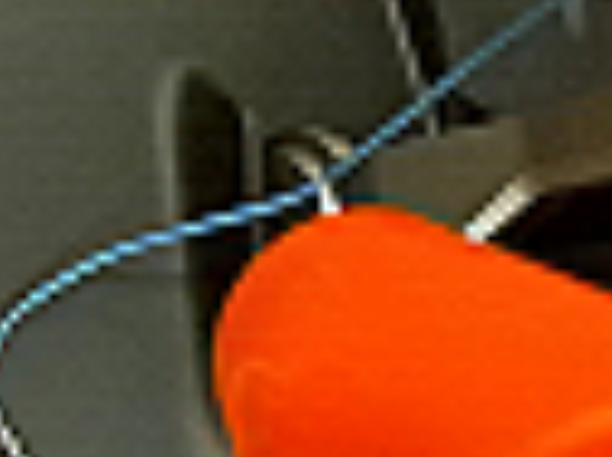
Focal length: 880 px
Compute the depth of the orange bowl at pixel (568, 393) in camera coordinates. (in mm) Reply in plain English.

From the lens, the orange bowl at pixel (568, 393) is about 125 mm away.

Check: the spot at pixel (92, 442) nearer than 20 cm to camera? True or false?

False.

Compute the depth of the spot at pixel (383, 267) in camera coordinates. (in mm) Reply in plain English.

The spot at pixel (383, 267) lies at roughly 172 mm from the camera.

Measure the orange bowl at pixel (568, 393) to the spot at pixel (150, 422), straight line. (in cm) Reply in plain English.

Taking depth into account, the orange bowl at pixel (568, 393) and the spot at pixel (150, 422) are 33.5 cm apart.

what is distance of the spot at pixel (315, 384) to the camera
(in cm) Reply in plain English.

From where the picture was taken, the spot at pixel (315, 384) is about 15.6 cm away.

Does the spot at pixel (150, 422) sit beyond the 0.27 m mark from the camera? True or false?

True.

